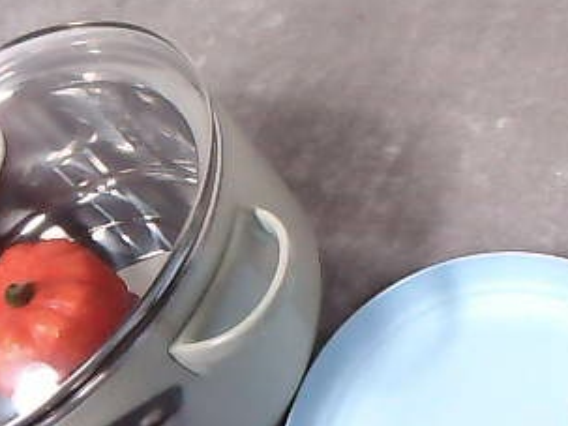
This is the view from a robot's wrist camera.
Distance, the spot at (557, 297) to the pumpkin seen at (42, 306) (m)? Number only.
0.245
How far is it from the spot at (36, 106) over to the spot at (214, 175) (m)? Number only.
0.155
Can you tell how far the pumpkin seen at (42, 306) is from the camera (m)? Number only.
0.411
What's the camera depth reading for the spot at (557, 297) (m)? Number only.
0.399
